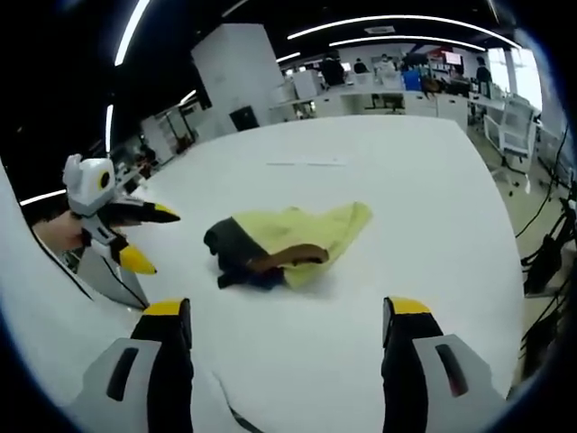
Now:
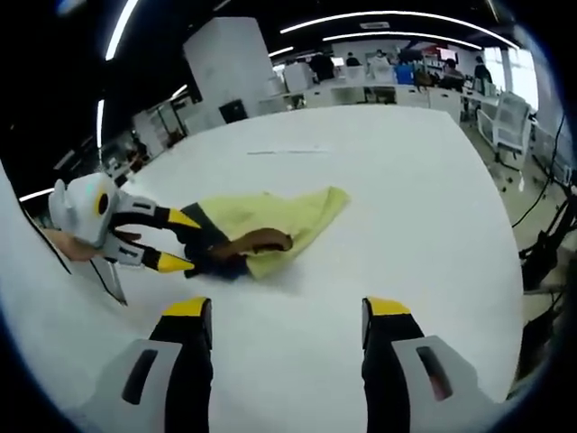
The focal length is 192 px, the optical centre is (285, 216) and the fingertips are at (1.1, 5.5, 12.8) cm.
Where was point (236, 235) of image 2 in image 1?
[275, 249]
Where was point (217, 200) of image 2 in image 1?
[252, 216]
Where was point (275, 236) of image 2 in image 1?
[314, 251]
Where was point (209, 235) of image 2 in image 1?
[247, 249]
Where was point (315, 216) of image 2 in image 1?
[342, 230]
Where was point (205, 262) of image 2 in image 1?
[240, 272]
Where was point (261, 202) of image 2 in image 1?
[295, 218]
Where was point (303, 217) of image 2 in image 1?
[333, 232]
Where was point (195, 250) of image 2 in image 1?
[231, 262]
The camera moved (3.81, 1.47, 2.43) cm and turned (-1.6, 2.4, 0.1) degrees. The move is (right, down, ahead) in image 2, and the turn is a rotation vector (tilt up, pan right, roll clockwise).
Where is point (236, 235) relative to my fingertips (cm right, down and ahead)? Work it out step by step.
In image 1: (275, 249)
Lens distortion: small
With the camera's turn undone = (275, 249) rotated by (1.6, -2.4, -0.1) degrees = (267, 244)
Parallax in x = 267 - 236 = 31 px
Pixels from centre = 267 - 285 = -18 px
Depth = (focal length * move right - pixels from centre * move ahead) / parallax = (192 * 3.81 - (-18) * 2.43) / 31 = (731.52 - (-43.74)) / 31 = 775.26 / 31 = 25.0 cm
Right of the camera: about -6.6 cm
Down from the camera: about 2.5 cm
Offset = (right, down, depth) - fingertips = (-6.6, 2.5, 25.0) - (1.1, 5.5, 12.8) = (-7.7, -3.0, 12.2) cm
Is that point where the fingertips would close? no
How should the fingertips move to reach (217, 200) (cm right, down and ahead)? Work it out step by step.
In image 1: (252, 216)
Lens distortion: too large to triangulate
Depth: about 28.1 cm
Right of the camera: about -10.4 cm
Down from the camera: about -2.5 cm
Offset = (right, down, depth) - fingertips = (-10.4, -2.5, 28.1) - (1.1, 5.5, 12.8) = (-11.5, -8.0, 15.3) cm
Is that point where the fingertips would close? no
